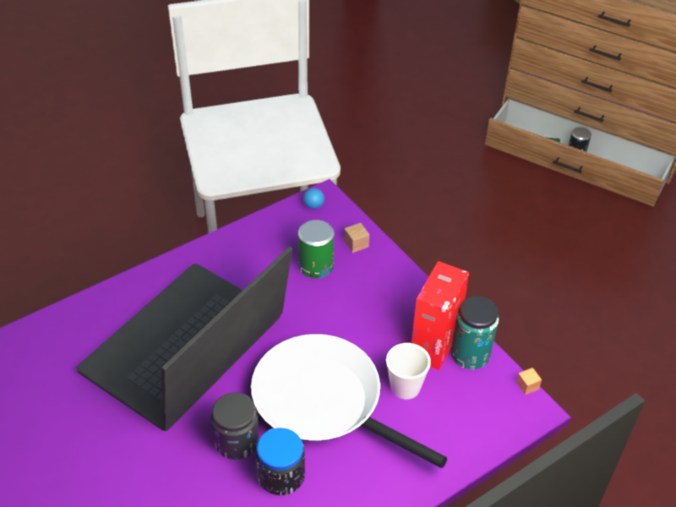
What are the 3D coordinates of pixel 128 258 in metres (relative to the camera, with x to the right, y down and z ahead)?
(-0.718, 0.016, 3.259)

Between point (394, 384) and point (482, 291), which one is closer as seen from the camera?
point (394, 384)

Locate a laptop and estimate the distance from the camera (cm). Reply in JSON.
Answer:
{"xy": [172, 327], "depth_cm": 191.3}

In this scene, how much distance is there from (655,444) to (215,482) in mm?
1594

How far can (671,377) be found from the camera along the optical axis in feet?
9.688

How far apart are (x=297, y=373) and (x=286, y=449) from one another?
0.246m

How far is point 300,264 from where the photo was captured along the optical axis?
201.7 centimetres

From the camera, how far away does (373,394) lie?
1.788 metres

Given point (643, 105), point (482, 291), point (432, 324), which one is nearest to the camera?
point (432, 324)

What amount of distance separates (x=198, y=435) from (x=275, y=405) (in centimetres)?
15.5

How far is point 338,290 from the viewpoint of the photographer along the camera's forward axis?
6.577ft

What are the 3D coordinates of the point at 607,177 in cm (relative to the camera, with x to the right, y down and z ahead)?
(98.5, -28.0, 348.9)

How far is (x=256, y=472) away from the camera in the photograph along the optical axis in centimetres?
170.4

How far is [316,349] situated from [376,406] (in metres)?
0.166

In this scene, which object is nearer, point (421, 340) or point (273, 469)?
point (273, 469)

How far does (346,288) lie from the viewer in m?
2.008

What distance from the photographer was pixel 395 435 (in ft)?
5.566

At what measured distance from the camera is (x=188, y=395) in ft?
5.735

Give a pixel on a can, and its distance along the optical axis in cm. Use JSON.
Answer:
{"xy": [316, 248], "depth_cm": 195.4}
